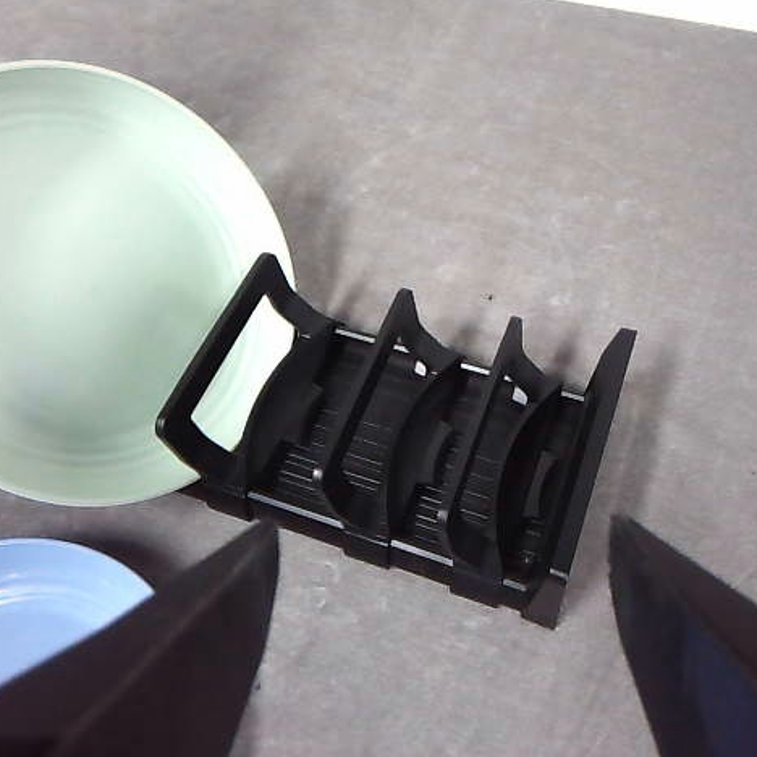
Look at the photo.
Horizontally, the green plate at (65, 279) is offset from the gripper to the left.
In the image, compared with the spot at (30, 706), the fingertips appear higher.
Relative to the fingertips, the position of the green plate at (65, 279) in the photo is higher.
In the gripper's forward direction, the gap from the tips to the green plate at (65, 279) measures 23.2 cm.
